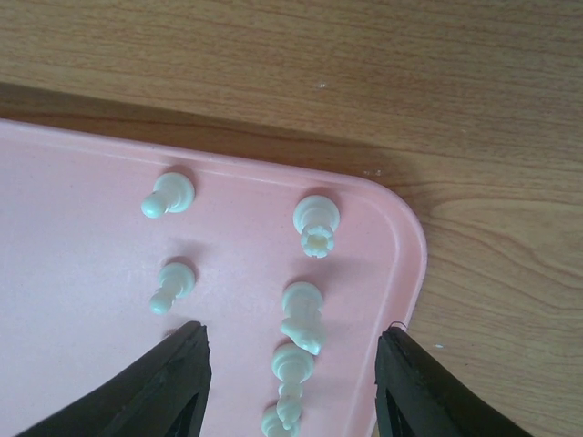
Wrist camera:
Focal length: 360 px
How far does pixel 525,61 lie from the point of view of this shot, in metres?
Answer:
0.122 m
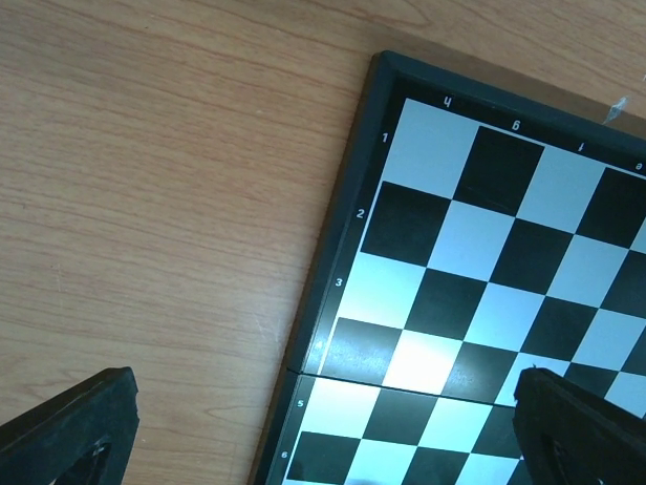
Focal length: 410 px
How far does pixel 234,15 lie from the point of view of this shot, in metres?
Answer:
0.156 m
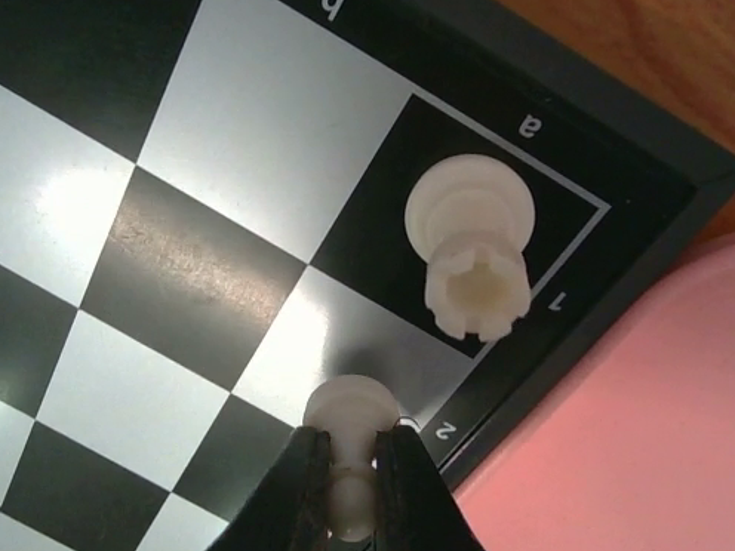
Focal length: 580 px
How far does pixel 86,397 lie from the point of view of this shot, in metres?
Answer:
0.113 m
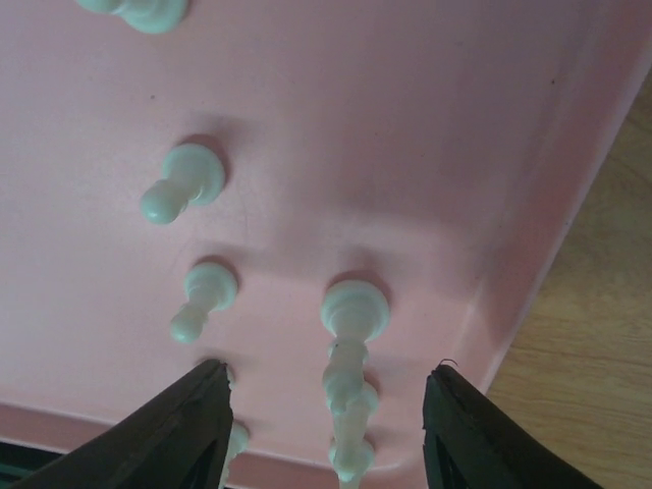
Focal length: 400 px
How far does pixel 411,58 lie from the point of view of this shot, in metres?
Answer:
0.083 m
